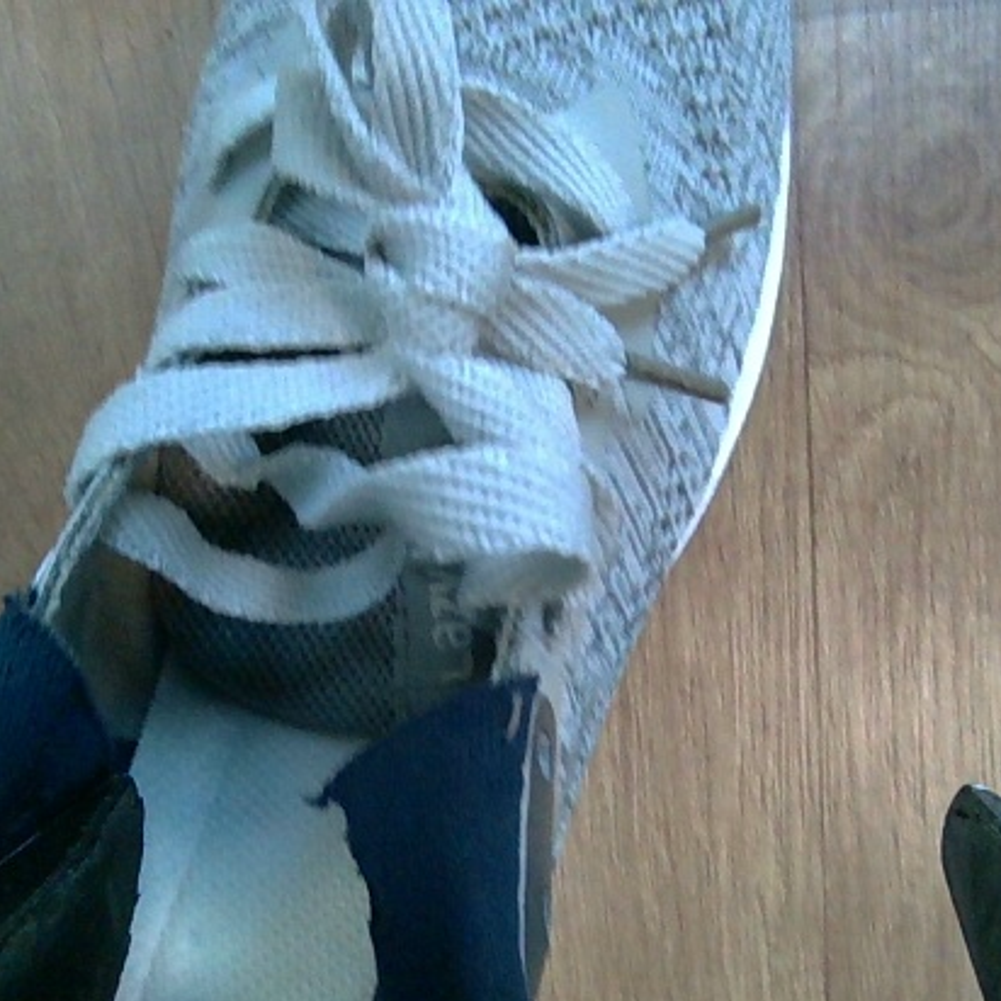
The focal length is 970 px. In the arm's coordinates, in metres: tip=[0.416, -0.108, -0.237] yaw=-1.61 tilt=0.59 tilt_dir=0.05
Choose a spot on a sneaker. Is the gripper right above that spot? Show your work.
Sneaker: pixel (489, 292)
Spot straight below the gripper: (540, 811)
Gap right in the picture ≈ -0.006 m
Gap up in the picture ≈ 0.050 m
Picture right, in the arm's axes = (cos(yaw), sin(yaw)) = (cos(-1.61), sin(-1.61)) = (-0.039, -0.999)
Picture up, in the arm's axes = (-sin(yaw), cos(yaw)) = (0.999, -0.039)
Move = gap right × picture right + gap up × picture up = -0.006 × (-0.039, -0.999) + 0.050 × (0.999, -0.039) = (0.050, 0.004) m
Target = tip + move = (0.416, -0.108) + (0.050, 0.004) = (0.466, -0.104) m
Distance to move = √(0.050² + 0.004²) = 0.050 m
Lined up (within 0.02 m)? 0.050 ≥ 0.02, so no
